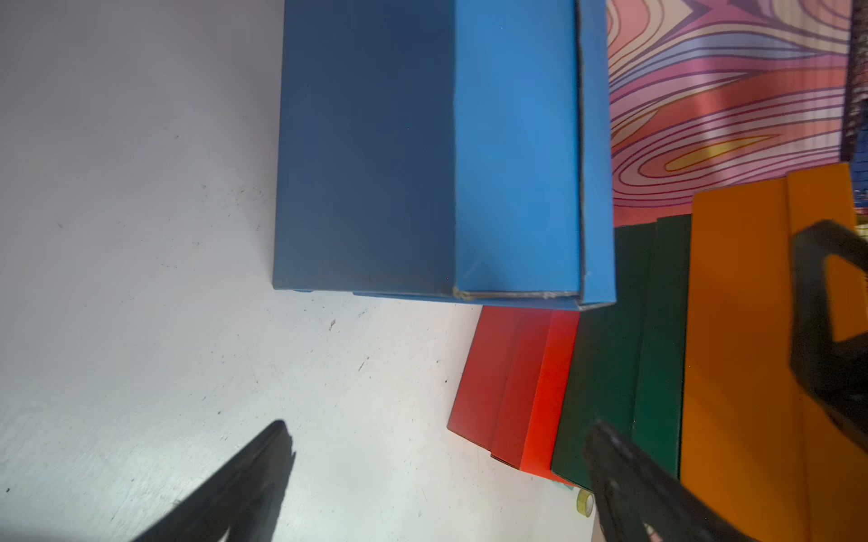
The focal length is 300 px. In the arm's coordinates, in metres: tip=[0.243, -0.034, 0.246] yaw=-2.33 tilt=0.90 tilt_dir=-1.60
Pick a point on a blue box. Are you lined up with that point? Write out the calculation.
Blue box: at (483, 162)
Going straight down, the gripper lands at: (252, 344)
Error right in the image ≈ 0.026 m
Error up in the image ≈ 0.089 m
Image right, in the arm's axes = (cos(yaw), sin(yaw)) = (cos(-2.33), sin(-2.33)) = (-0.688, -0.725)
Image up, in the arm's axes = (-sin(yaw), cos(yaw)) = (0.725, -0.688)
Move = error right × image right + error up × image up = 0.026 × (-0.688, -0.725) + 0.089 × (0.725, -0.688) = (0.047, -0.080) m
Target = tip + move = (0.243, -0.034) + (0.047, -0.080) = (0.290, -0.114) m
Distance to move = √(0.047² + (-0.080)²) = 0.093 m
Lined up (within 0.02 m)? 0.093 ≥ 0.02, so no
